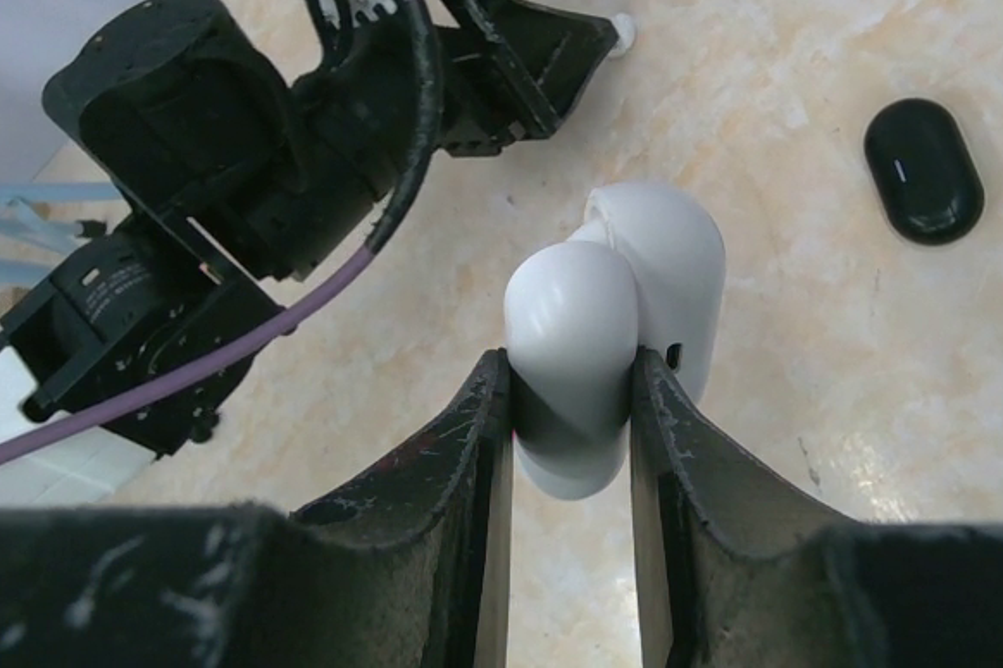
how big is the black oval pod lengthwise
A rough figure will do. 7 cm
Need depth of the black oval pod from the camera. A rough figure will do. 32 cm
